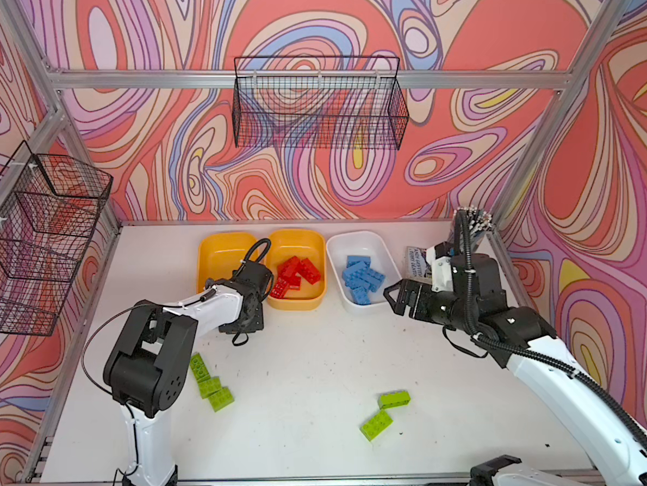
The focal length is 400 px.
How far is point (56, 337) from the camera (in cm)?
98.3
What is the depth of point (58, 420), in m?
0.859
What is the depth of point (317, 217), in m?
1.295
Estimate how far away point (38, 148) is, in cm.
85.6
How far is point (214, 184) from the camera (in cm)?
118.8
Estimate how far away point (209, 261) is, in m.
1.138
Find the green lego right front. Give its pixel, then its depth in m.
(375, 426), 0.833 m
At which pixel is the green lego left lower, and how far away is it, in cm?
(222, 399), 86.8 cm
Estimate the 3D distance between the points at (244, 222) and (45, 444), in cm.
76.9
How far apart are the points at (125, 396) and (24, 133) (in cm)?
66.9
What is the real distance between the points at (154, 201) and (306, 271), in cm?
53.2
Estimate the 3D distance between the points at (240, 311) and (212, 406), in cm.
26.5
